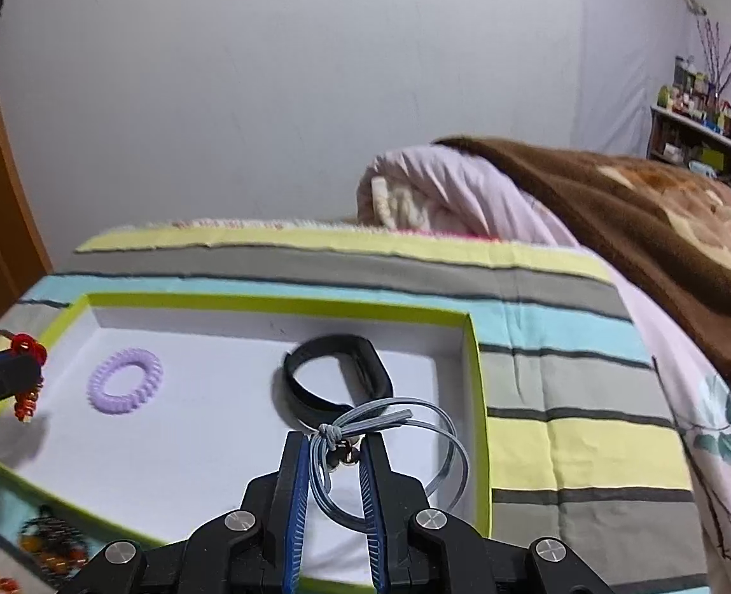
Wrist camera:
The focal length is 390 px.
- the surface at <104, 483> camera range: 6.0 in.
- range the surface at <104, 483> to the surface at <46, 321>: 8.3 in.
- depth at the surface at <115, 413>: 7.5 in.
